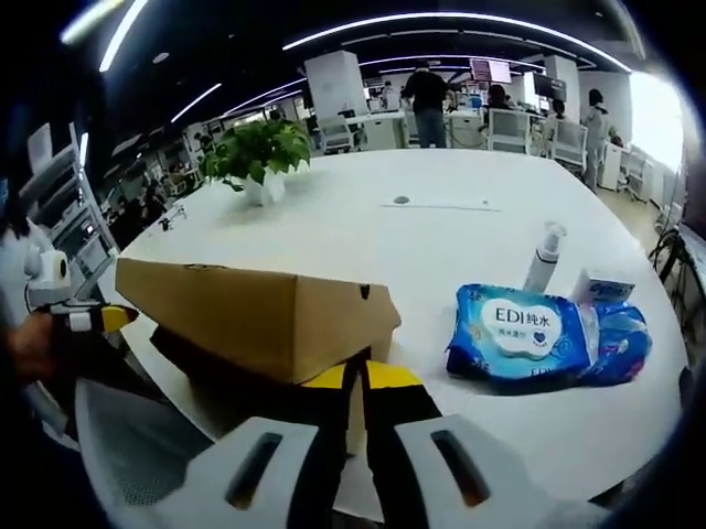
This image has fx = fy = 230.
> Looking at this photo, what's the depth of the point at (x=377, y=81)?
494.7cm.
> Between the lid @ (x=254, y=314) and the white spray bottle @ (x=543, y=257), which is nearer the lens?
The lid.
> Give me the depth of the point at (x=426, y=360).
24.1cm.
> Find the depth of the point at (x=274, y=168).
62.2cm.
